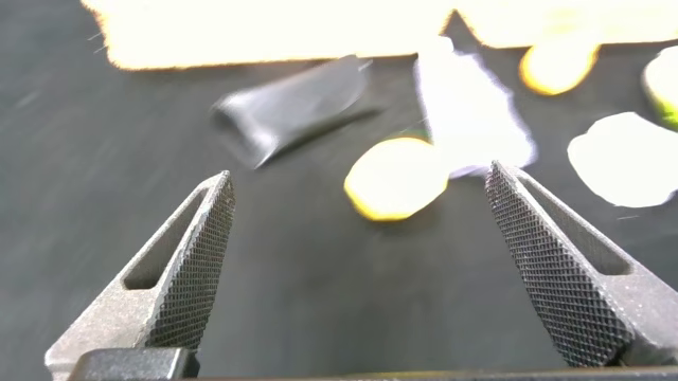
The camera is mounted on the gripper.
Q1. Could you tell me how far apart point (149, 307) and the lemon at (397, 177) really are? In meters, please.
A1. 0.231

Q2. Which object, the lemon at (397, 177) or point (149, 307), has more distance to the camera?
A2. lemon at (397, 177)

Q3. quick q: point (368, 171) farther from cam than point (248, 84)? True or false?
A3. False.

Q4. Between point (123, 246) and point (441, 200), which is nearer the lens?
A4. point (123, 246)

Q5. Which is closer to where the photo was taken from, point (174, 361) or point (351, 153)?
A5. point (174, 361)

